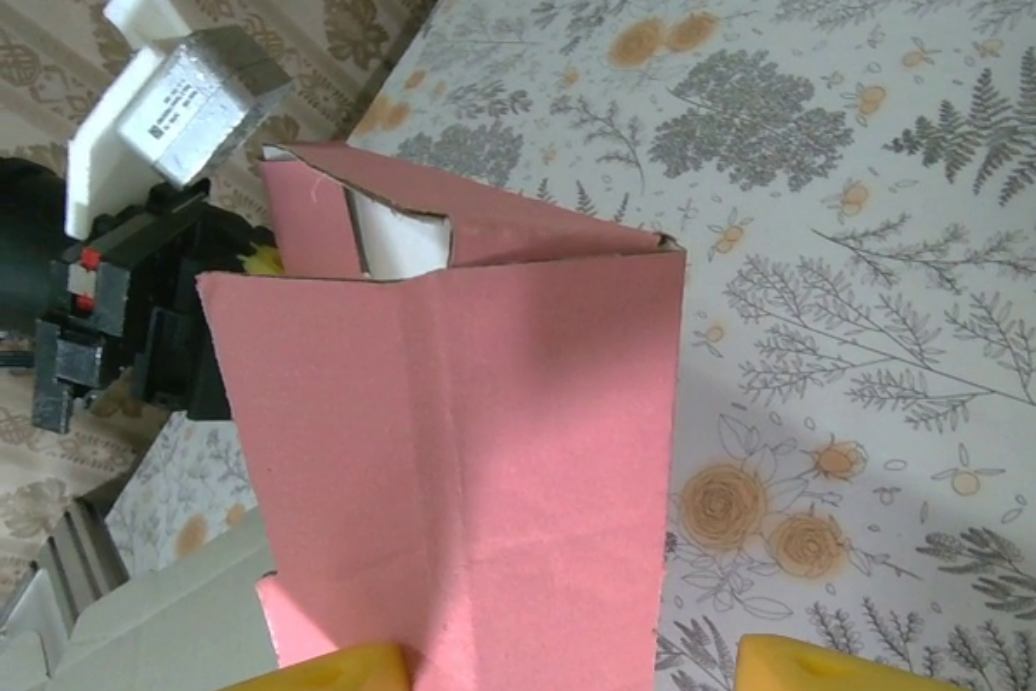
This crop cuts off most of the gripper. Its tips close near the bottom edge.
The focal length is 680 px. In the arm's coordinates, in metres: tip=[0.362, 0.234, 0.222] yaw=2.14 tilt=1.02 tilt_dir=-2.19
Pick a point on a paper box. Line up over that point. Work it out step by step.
Paper box: pixel (453, 377)
Spot straight below the gripper: (568, 670)
Offset right in the image ≈ 0.010 m, after correcting for the viewing angle (in raw pixels, the point is left of the landing spot)
Offset up in the image ≈ 0.023 m
Image right, in the arm's axes = (cos(yaw), sin(yaw)) = (cos(2.14), sin(2.14)) = (-0.539, 0.842)
Image up, in the arm's axes = (-sin(yaw), cos(yaw)) = (-0.842, -0.539)
Move = offset right × image right + offset up × image up = 0.010 × (-0.539, 0.842) + 0.023 × (-0.842, -0.539) = (-0.025, -0.004) m
Target = tip + move = (0.362, 0.234) + (-0.025, -0.004) = (0.337, 0.230) m
Distance to move = √((-0.025)² + (-0.004)²) = 0.025 m
Lined up before moving (within 0.02 m)? 0.025 ≥ 0.02, so no
